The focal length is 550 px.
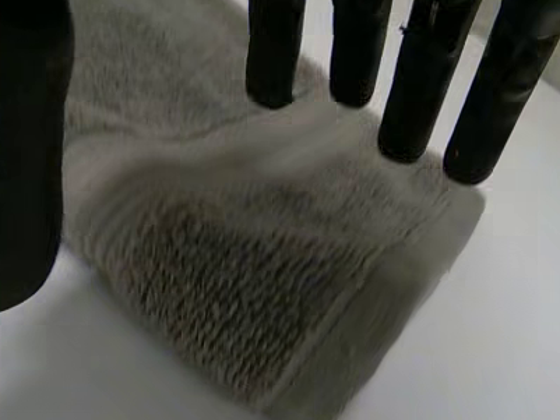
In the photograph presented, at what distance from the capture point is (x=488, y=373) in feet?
1.028

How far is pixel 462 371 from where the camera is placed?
1.011ft

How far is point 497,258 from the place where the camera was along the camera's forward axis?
0.384 metres

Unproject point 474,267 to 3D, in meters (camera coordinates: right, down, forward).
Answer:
(0.130, 0.039, 0.369)

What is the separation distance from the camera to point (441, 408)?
0.287 m

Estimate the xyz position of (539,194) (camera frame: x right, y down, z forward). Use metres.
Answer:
(0.210, -0.012, 0.453)

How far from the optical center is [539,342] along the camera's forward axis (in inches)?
13.54

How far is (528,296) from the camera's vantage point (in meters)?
0.369

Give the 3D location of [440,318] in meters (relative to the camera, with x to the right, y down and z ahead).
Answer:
(0.096, 0.065, 0.328)

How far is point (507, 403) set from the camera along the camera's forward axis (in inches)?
11.96

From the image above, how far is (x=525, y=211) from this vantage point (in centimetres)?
43.3

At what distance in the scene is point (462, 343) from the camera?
0.322 m
